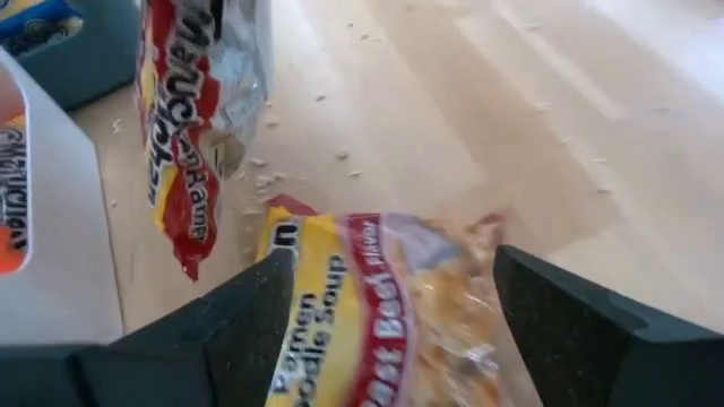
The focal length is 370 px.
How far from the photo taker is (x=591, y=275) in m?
0.170

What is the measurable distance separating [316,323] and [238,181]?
0.390 ft

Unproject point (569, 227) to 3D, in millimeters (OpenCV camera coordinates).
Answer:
(104, 12, 183)

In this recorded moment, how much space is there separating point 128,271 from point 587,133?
27.0cm

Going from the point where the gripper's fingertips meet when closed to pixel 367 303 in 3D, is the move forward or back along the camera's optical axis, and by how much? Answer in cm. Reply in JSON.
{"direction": "forward", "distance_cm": 3.1}

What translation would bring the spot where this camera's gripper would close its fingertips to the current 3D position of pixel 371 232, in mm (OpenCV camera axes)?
(-6, -6, 46)

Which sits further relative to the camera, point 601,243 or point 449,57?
point 449,57

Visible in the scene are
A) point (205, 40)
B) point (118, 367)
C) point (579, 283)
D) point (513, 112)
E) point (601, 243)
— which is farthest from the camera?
point (513, 112)

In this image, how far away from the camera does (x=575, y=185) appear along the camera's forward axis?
19.4 cm

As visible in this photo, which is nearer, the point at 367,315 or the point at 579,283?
the point at 579,283

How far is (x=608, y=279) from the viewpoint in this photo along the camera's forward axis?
0.168 m

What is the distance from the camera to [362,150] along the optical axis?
224mm

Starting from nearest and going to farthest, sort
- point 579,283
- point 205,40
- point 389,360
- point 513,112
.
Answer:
point 579,283 < point 205,40 < point 389,360 < point 513,112

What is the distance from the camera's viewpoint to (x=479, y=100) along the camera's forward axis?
23.5 centimetres

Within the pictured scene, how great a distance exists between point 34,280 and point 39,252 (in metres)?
0.013

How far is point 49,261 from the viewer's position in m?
0.150

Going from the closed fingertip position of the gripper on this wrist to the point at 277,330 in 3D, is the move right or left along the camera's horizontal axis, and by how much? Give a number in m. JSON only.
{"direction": "left", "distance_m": 0.030}

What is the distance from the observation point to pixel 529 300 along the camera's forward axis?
8.7 cm

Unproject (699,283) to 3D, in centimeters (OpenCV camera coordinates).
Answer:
(15.1, 3.6, 16.3)

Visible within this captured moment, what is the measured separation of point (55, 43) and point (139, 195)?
112 millimetres

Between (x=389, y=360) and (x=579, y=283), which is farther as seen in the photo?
(x=389, y=360)

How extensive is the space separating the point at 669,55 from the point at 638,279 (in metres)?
0.163

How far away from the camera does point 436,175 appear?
20.9 centimetres

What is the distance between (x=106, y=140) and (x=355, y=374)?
0.792ft

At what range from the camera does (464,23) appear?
0.277 m

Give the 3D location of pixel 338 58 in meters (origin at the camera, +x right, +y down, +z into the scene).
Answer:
(-0.016, -0.107, 0.274)

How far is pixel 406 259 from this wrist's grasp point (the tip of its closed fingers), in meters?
0.039
